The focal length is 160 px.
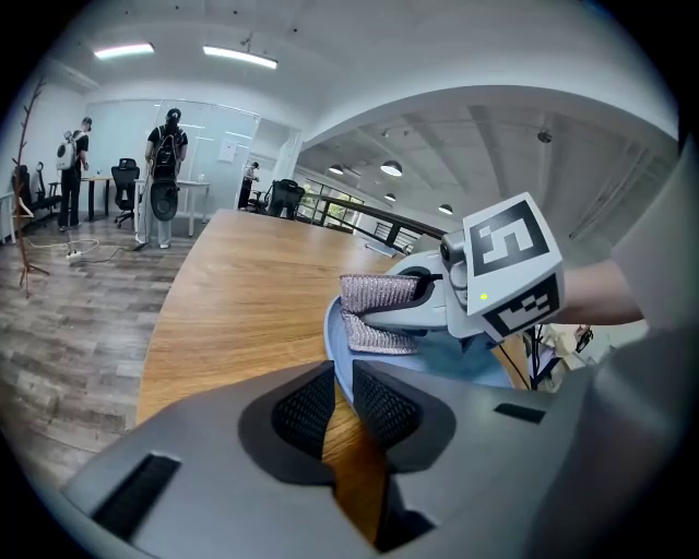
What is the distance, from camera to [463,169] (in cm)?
333.0

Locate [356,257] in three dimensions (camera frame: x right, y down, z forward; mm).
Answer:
(31, -77, 539)

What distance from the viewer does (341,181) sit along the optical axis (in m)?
5.57

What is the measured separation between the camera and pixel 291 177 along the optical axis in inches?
128.51

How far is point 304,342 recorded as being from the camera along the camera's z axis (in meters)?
0.16

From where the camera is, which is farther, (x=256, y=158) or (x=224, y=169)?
(x=256, y=158)

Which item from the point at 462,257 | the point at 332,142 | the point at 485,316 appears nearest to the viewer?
the point at 485,316

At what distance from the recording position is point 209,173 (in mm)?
2276

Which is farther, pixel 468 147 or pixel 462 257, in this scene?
pixel 468 147

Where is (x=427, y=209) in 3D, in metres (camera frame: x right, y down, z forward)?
(2.841, -2.526, 5.233)

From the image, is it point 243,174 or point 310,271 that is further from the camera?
point 243,174

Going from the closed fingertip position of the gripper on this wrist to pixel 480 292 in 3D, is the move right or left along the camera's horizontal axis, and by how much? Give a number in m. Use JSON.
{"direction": "right", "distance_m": 0.080}

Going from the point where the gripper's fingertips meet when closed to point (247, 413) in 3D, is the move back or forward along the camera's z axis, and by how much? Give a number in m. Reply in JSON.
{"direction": "back", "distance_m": 0.062}

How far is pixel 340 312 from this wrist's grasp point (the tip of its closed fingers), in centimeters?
8.7

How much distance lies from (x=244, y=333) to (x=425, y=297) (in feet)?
0.60

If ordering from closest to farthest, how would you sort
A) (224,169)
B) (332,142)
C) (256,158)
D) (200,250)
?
(200,250), (224,169), (256,158), (332,142)

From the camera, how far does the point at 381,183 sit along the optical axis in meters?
5.75

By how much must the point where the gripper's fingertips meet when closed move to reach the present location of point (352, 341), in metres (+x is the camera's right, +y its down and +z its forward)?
(-0.003, 0.012, 0.060)

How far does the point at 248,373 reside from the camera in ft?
0.36

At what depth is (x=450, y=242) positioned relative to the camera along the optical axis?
0.421ft

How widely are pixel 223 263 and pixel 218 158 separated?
3.82 metres

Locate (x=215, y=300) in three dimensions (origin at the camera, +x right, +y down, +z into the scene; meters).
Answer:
(-0.154, 0.024, 0.163)

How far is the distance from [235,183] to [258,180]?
5.012ft

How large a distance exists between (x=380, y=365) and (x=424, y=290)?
0.11 meters

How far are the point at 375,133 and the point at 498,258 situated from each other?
16.850 ft

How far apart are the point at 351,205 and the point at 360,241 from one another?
0.99 meters

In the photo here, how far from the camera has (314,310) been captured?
0.22m
